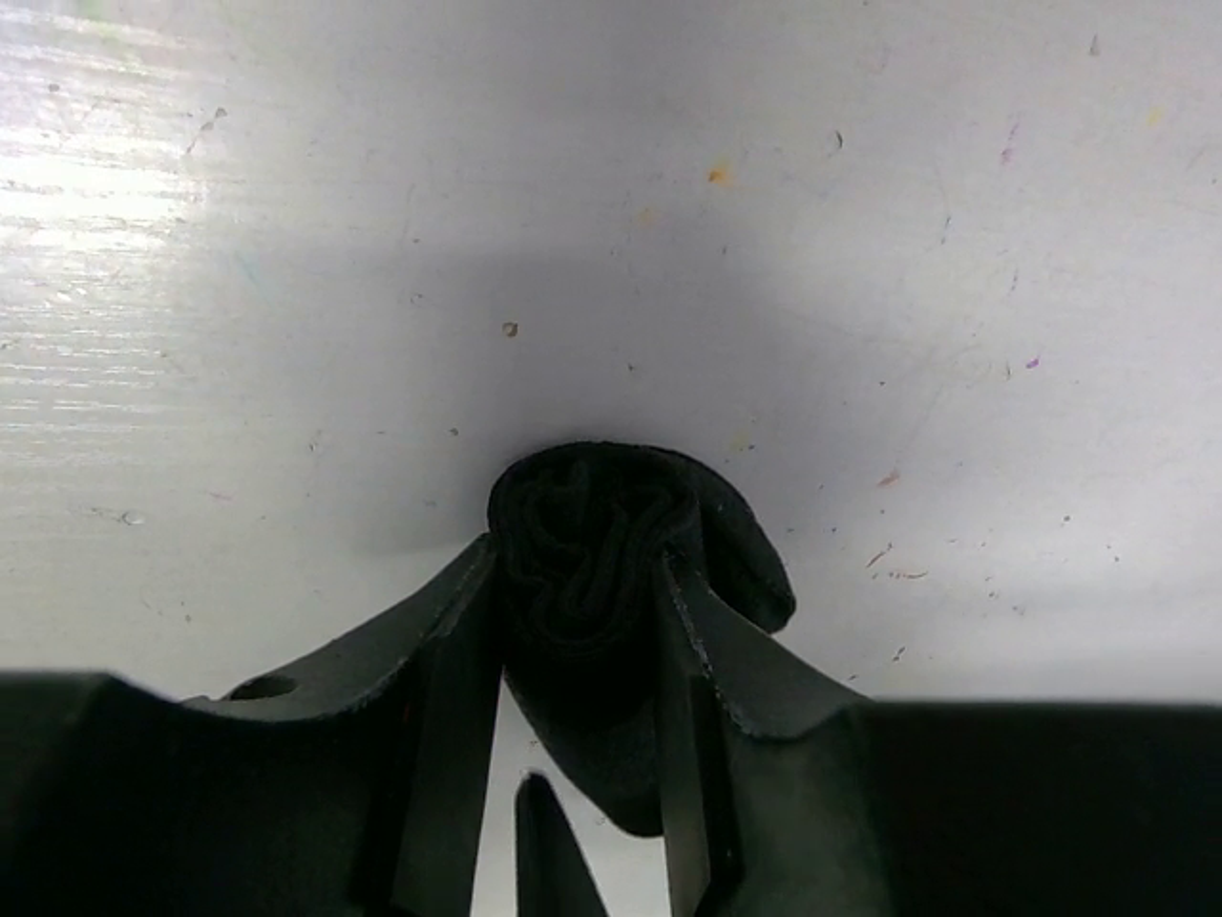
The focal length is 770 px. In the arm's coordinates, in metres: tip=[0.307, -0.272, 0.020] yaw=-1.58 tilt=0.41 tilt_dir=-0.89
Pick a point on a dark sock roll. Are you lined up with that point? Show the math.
Dark sock roll: pixel (587, 514)
Spot straight below the gripper: (579, 555)
Error right in the image ≈ 0.002 m
Error up in the image ≈ 0.008 m
Image right, in the arm's axes = (cos(yaw), sin(yaw)) = (cos(-1.58), sin(-1.58)) = (-0.009, -1.000)
Image up, in the arm's axes = (-sin(yaw), cos(yaw)) = (1.000, -0.009)
Move = error right · image right + error up · image up = 0.002 · (-0.009, -1.000) + 0.008 · (1.000, -0.009) = (0.008, -0.002) m
New position = tip + move = (0.307, -0.272) + (0.008, -0.002) = (0.315, -0.274) m
Distance to move = √(0.008² + (-0.002)²) = 0.008 m
Lined up (within 0.02 m)? 0.008 < 0.02, so yes
